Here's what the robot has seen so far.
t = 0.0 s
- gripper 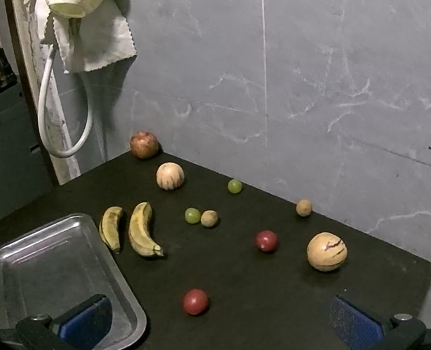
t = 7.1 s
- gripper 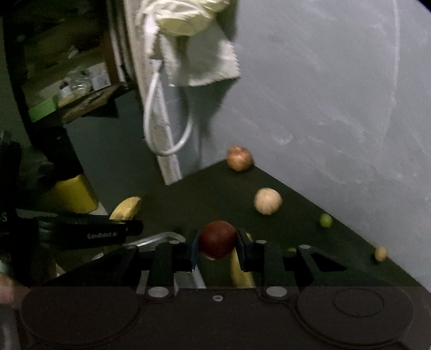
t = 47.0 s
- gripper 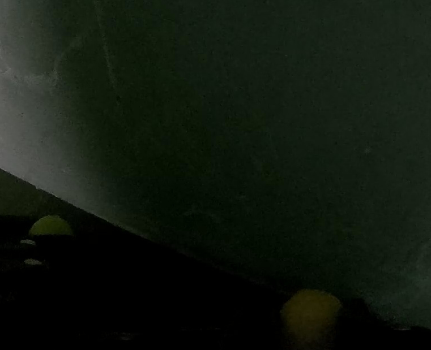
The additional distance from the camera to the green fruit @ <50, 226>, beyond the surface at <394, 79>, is 10 cm.
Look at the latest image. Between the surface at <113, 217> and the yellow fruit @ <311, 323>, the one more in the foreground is the yellow fruit @ <311, 323>.
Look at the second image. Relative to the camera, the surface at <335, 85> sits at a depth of 25 cm.
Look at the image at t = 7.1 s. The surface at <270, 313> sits 5 cm from the camera.
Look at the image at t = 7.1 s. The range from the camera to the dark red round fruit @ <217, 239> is 13 cm.
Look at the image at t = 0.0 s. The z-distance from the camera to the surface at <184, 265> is 46 cm.
